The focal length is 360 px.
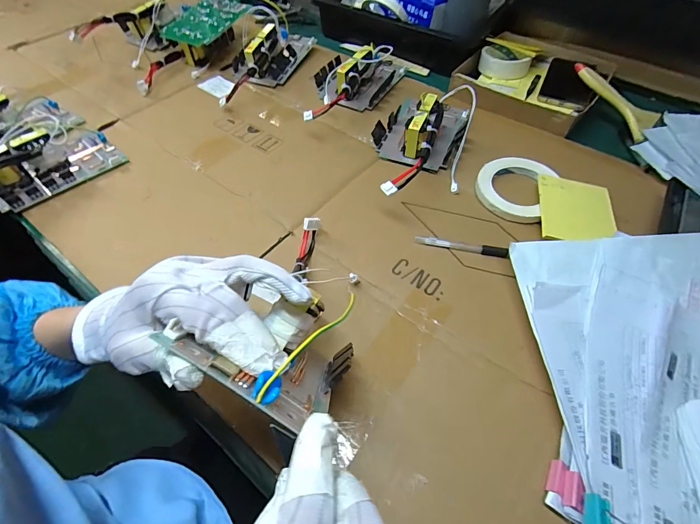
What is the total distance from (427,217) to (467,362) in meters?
0.198

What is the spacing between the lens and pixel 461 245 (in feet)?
1.434

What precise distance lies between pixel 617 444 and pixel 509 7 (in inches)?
30.45

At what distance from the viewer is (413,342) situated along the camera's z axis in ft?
1.208

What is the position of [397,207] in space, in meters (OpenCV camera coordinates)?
(0.063, -0.073, 0.480)

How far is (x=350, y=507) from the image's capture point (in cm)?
13.9

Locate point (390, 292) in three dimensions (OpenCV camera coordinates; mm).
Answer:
(46, 34, 403)

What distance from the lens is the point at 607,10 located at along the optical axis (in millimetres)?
619

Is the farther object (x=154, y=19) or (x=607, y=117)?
(x=154, y=19)

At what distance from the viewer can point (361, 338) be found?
1.203 feet

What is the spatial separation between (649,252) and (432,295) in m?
0.237

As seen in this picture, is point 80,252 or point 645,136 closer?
point 80,252

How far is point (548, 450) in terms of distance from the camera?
30.0 centimetres

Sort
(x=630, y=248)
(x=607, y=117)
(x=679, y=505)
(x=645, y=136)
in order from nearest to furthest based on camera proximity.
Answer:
(x=679, y=505) < (x=630, y=248) < (x=645, y=136) < (x=607, y=117)

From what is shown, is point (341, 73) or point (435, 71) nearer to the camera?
point (341, 73)

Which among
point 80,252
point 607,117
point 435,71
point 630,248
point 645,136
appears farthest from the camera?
point 435,71

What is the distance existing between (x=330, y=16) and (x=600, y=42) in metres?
0.531

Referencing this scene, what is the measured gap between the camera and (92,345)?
25.5cm

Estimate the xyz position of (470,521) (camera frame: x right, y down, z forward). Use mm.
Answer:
(95, 204, 280)

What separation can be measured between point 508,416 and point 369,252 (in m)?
0.224

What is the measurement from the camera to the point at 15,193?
0.466 meters

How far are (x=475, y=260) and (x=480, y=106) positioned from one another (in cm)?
33.5

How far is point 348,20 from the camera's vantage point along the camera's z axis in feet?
2.495
